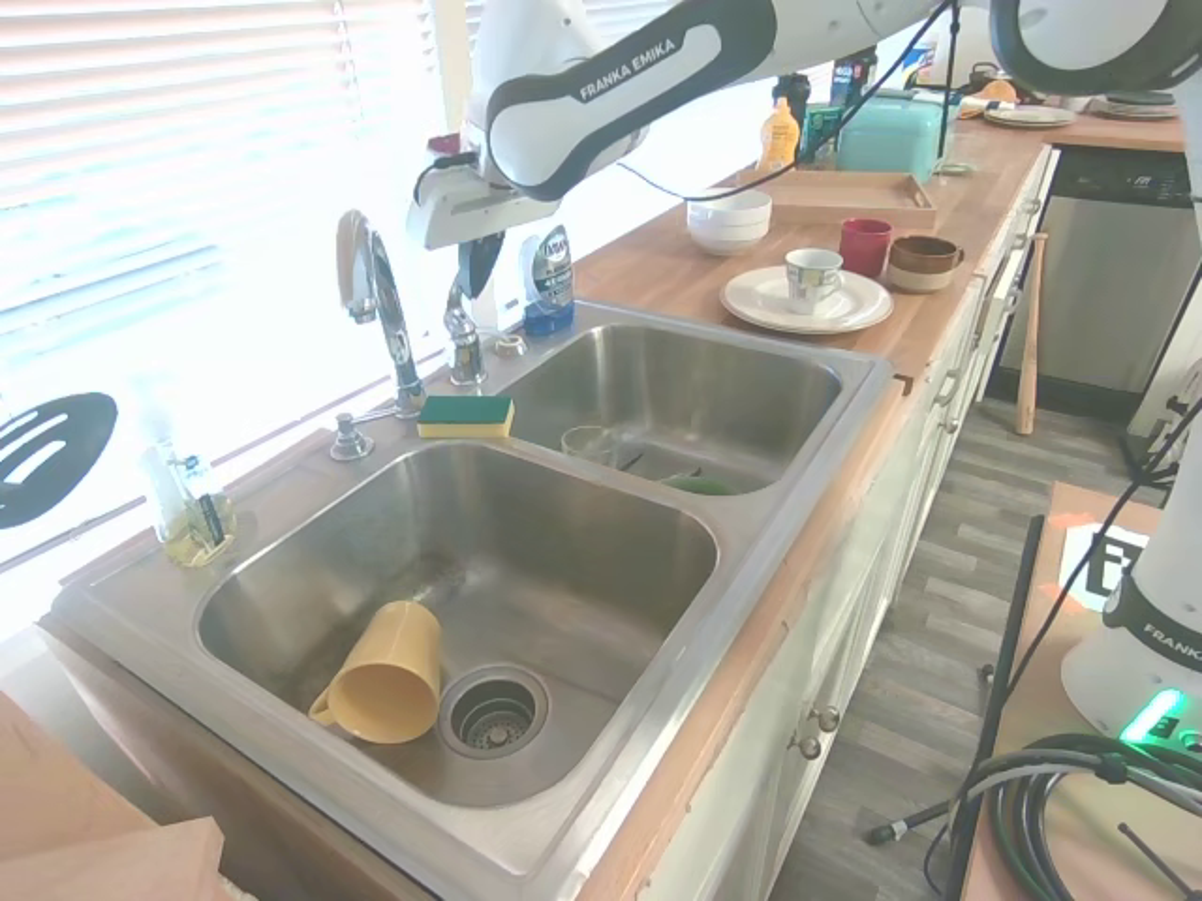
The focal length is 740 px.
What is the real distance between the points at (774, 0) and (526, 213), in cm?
38.8
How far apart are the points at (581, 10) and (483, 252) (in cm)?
27.6
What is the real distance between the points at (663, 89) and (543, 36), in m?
0.168
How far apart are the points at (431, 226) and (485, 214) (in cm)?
7.1
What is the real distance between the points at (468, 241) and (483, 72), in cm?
18.5
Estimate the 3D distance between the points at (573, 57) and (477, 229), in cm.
20.9
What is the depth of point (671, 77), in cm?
54.3
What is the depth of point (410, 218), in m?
0.750
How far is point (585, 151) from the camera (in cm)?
59.4
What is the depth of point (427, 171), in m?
0.714
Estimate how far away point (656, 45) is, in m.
0.534
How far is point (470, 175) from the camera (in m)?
0.746
